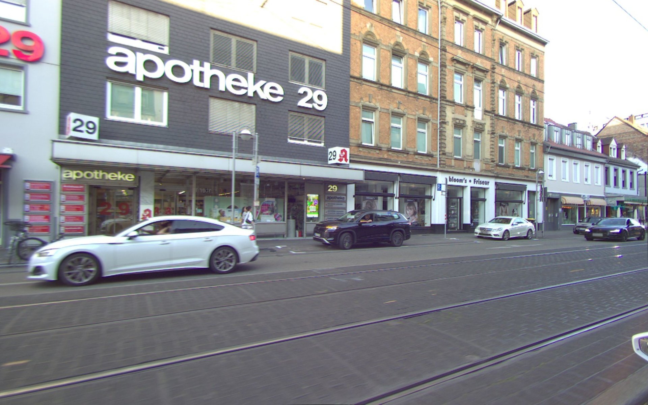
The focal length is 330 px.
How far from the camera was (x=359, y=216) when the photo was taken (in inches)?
621

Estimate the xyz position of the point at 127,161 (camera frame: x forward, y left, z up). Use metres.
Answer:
(12.25, 7.34, 1.53)

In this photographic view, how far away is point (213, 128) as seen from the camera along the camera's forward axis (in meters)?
15.3

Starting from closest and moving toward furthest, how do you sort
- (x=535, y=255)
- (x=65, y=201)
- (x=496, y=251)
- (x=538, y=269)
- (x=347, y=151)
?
1. (x=538, y=269)
2. (x=535, y=255)
3. (x=496, y=251)
4. (x=65, y=201)
5. (x=347, y=151)

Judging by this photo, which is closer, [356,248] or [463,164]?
[356,248]

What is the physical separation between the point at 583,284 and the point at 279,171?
1171 centimetres

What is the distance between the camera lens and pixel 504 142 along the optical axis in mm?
27184

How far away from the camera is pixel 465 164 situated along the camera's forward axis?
2436 centimetres

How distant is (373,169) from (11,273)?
16.3m

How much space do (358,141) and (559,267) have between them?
12.9m

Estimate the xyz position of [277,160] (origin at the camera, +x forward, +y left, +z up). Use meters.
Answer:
(15.20, 2.26, 1.96)

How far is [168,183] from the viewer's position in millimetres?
16146

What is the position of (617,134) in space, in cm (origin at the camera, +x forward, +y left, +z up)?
(4929, -4320, 1009)

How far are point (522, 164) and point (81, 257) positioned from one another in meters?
31.1

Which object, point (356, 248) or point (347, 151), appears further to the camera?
point (347, 151)

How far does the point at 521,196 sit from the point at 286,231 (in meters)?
21.7

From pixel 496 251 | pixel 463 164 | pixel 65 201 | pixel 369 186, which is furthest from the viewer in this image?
pixel 463 164

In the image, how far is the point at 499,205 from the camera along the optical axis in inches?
1091

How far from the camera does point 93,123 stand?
39.6 feet

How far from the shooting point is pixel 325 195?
60.5 feet

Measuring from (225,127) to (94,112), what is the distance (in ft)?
16.6

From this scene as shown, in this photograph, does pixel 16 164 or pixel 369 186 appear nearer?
pixel 16 164

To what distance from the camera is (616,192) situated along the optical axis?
35187 mm
